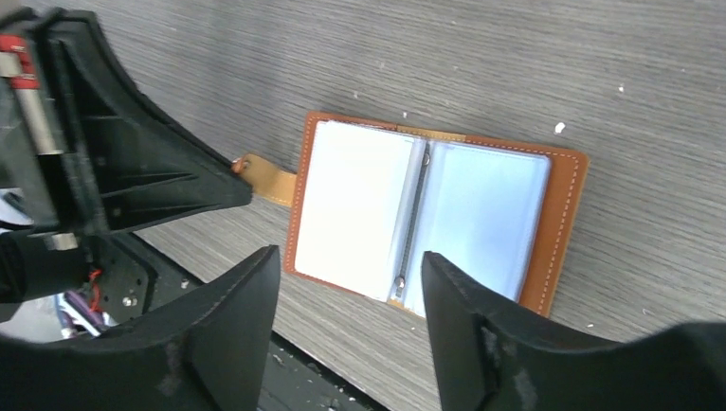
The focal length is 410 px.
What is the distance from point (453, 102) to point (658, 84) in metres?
0.090

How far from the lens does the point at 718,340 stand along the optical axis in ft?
0.111

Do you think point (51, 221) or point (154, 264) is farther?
point (154, 264)

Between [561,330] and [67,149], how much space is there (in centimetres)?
19.7

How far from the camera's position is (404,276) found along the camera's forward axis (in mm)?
225

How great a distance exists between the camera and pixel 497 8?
0.681 feet

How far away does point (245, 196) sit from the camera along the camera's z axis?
0.240 metres

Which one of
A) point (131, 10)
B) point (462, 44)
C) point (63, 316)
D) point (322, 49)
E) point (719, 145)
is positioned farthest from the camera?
point (63, 316)

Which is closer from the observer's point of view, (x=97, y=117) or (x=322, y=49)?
(x=97, y=117)

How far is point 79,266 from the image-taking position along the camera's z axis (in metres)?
0.362

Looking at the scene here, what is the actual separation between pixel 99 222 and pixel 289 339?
0.150 meters

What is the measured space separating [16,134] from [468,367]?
191 millimetres

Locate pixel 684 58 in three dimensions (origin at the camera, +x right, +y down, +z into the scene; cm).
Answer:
(13.5, -6.2, 17.5)

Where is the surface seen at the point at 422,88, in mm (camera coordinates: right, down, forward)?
(33, -65, 228)

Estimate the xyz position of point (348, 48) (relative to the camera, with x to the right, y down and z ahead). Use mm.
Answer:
(-9, -94, 248)

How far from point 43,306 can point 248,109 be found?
367 millimetres

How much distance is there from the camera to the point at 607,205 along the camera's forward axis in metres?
0.192

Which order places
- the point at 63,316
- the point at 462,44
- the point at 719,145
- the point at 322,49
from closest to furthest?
the point at 719,145, the point at 462,44, the point at 322,49, the point at 63,316

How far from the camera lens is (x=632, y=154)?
18.6 cm

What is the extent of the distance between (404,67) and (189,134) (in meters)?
0.125

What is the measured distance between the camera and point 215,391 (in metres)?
0.084

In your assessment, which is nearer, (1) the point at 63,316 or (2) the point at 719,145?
(2) the point at 719,145

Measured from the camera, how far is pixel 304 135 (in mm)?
250
